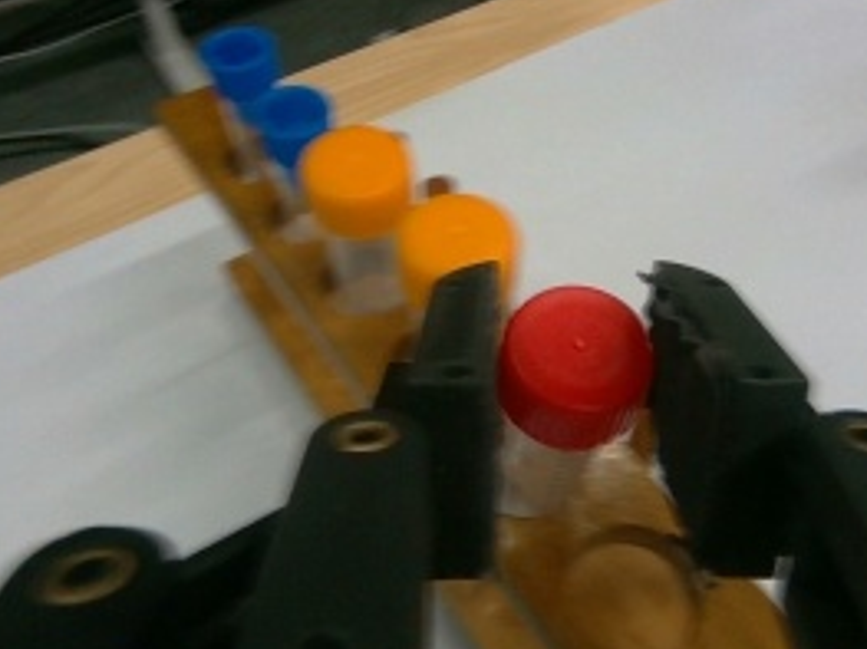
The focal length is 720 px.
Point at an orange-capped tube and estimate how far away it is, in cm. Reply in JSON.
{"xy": [354, 163], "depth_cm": 13.4}
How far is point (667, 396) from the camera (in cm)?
8.6
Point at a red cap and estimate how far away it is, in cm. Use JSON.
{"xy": [571, 357], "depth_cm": 8.7}
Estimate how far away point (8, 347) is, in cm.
26.8
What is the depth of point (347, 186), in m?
0.131
